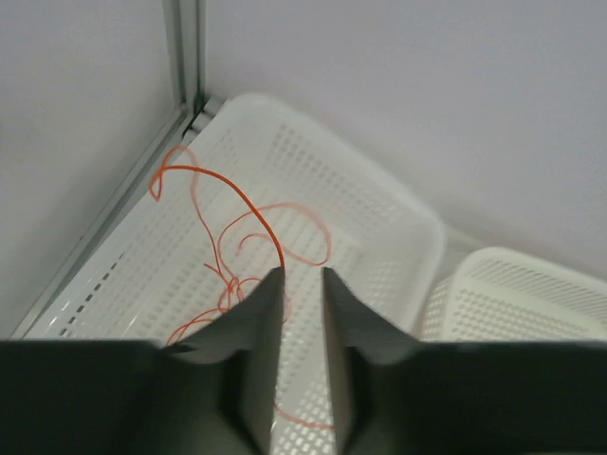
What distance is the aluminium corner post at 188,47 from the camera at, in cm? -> 40.7
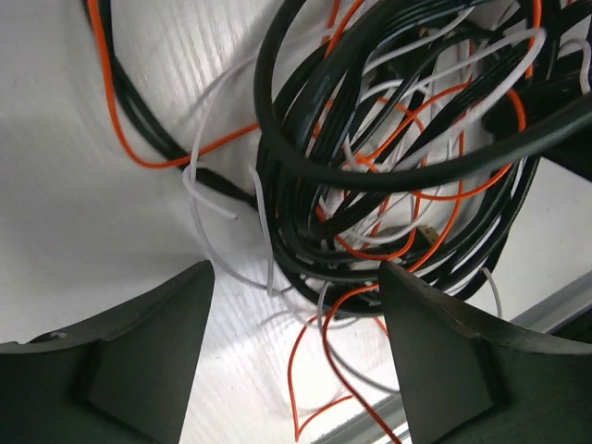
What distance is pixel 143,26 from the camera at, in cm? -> 11.0
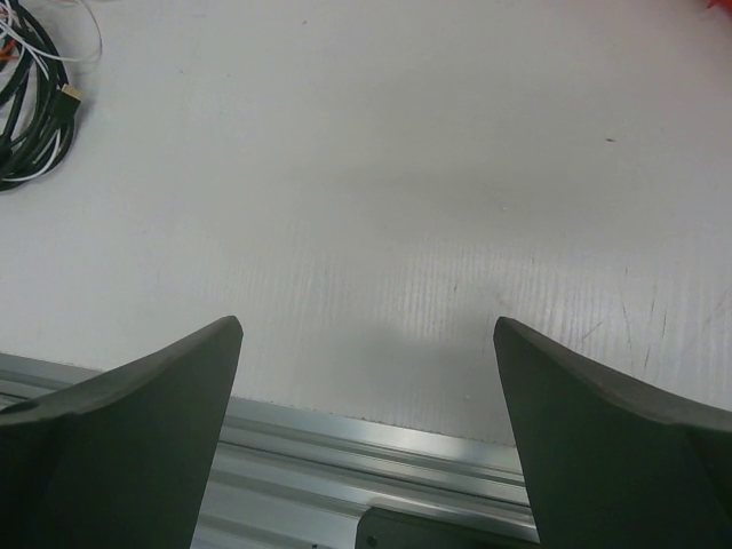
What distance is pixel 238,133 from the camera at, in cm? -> 30.8
